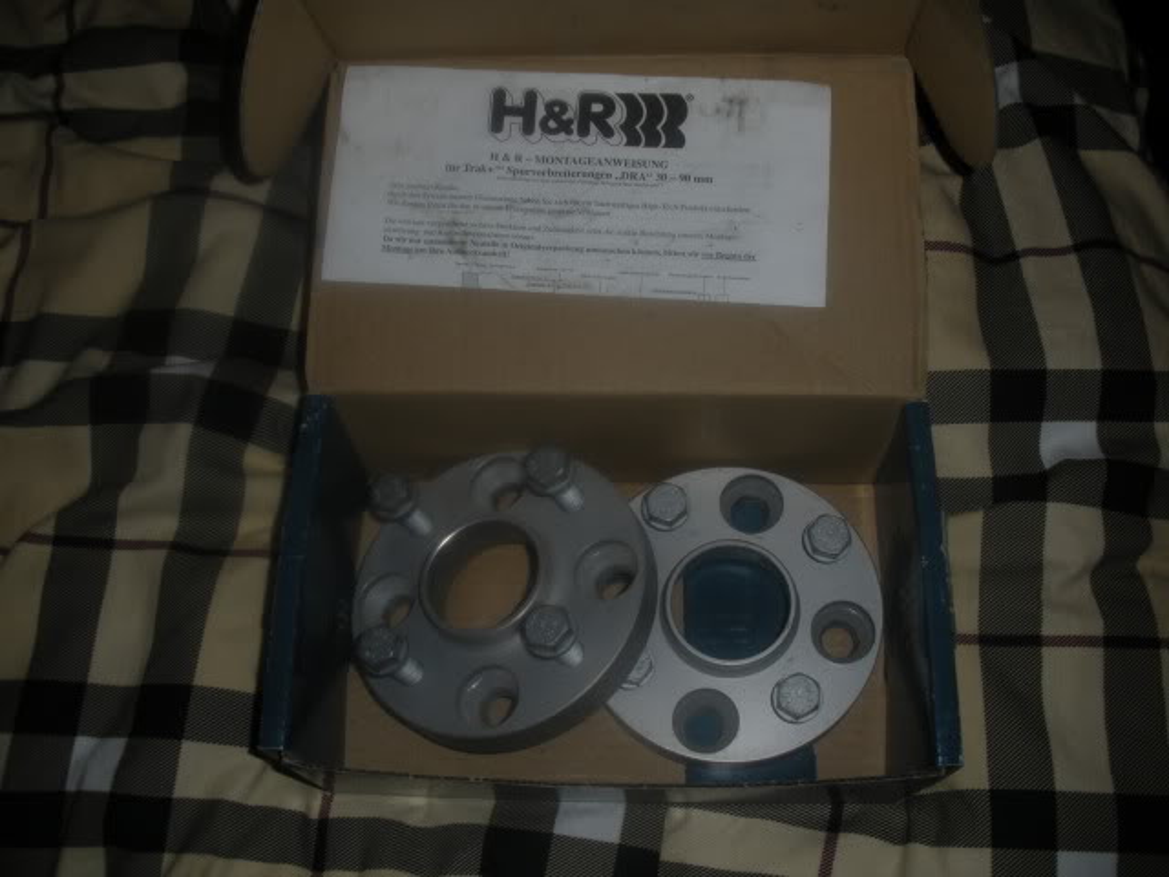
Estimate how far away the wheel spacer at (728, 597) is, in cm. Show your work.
Endpoints: (738, 467), (738, 765)
Physical size ≈ 12.8 cm
Size in the image = 765 - 467 = 298 px
Focal length ≈ 1210 px
Distance from the camera = focal length · physical size / size in the image = 1210 · 12.8 / 298 = 52.0 cm
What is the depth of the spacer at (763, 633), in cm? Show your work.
Endpoints: (737, 467), (737, 765)
Physical size ≈ 12.8 cm
Size in the image = 765 - 467 = 298 px
Distance from the camera = focal length · physical size / size in the image = 1210 · 12.8 / 298 = 52.0 cm
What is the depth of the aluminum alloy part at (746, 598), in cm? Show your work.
Endpoints: (737, 467), (737, 765)
Physical size ≈ 12.8 cm
Size in the image = 765 - 467 = 298 px
Distance from the camera = focal length · physical size / size in the image = 1210 · 12.8 / 298 = 52.0 cm
